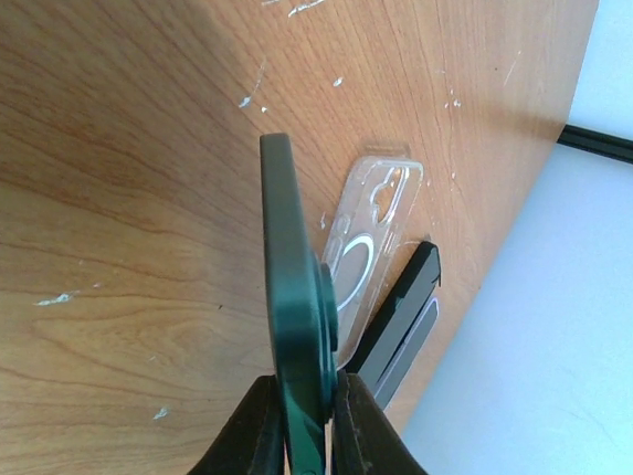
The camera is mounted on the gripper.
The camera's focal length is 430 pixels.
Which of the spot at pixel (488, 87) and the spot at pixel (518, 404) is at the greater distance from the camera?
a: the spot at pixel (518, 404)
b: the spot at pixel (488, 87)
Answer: a
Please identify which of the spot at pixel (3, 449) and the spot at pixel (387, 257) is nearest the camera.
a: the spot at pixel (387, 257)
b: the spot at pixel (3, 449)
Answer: b
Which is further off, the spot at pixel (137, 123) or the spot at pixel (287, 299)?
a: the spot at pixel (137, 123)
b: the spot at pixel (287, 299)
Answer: a
